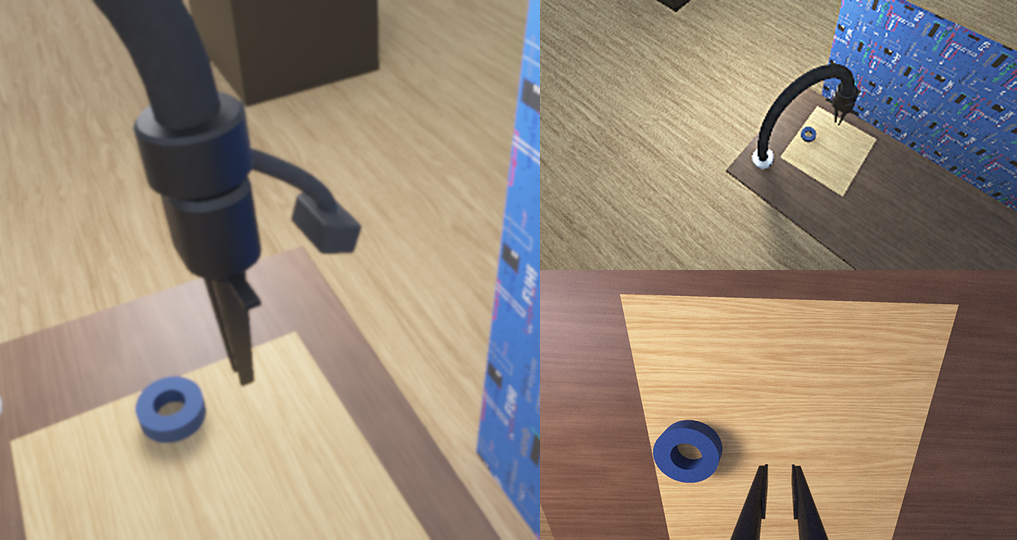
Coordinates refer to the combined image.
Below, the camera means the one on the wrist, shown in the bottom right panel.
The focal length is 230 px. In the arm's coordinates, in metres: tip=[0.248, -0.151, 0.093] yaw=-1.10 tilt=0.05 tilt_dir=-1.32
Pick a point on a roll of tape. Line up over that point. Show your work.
Roll of tape: pixel (683, 464)
Going straight down, the gripper lands at: (775, 399)
Offset right in the picture ≈ -0.100 m
Offset up in the picture ≈ -0.069 m
Picture right, in the arm's axes = (cos(yaw), sin(yaw)) = (cos(-1.10), sin(-1.10)) = (0.454, -0.891)
Picture up, in the arm's axes = (-sin(yaw), cos(yaw)) = (0.891, 0.454)
Move = offset right × picture right + offset up × picture up = -0.100 × (0.454, -0.891) + (-0.069) × (0.891, 0.454) = (-0.107, 0.058) m
New position = tip + move = (0.248, -0.151) + (-0.107, 0.058) = (0.141, -0.093) m
Distance to move = √((-0.107)² + 0.058²) = 0.122 m
Lined up already (within 0.02 m)? 0.122 ≥ 0.02, so no
